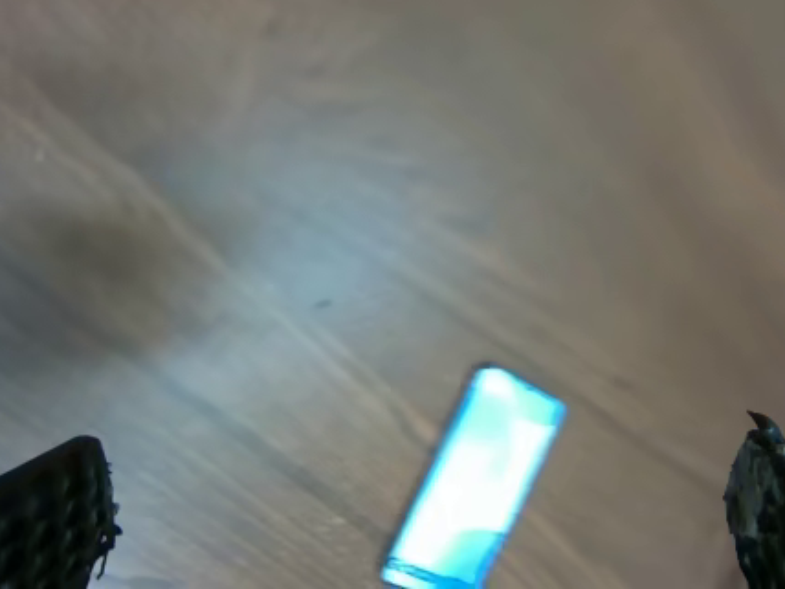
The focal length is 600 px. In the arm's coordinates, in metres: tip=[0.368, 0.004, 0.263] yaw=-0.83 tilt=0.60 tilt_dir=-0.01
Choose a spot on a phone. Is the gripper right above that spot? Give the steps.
Phone: pixel (505, 424)
Where the gripper would land: (198, 303)
Offset right in the image ~ 0.205 m
Offset up in the image ~ -0.093 m
Image right, in the arm's axes = (cos(yaw), sin(yaw)) = (cos(-0.83), sin(-0.83)) = (0.675, -0.738)
Image up, in the arm's axes = (-sin(yaw), cos(yaw)) = (0.738, 0.675)
Move = offset right * image right + offset up * image up = 0.205 * (0.675, -0.738) + (-0.093) * (0.738, 0.675) = (0.070, -0.214) m
New position = tip + move = (0.368, 0.004) + (0.070, -0.214) = (0.438, -0.210) m
Distance to move = sqrt(0.070**2 + (-0.214)**2) = 0.225 m
Lined up (within 0.02 m)? 0.225 >= 0.02, so no
